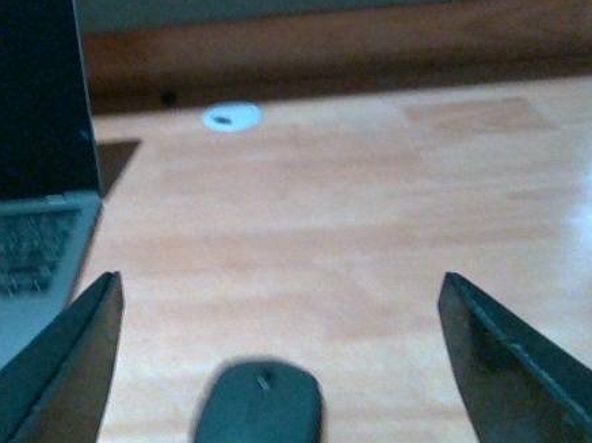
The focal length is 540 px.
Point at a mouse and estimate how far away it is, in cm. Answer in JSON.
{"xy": [262, 411], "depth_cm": 25.8}
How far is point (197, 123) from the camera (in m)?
0.59
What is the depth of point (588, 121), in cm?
51.1
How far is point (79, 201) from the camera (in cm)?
47.2
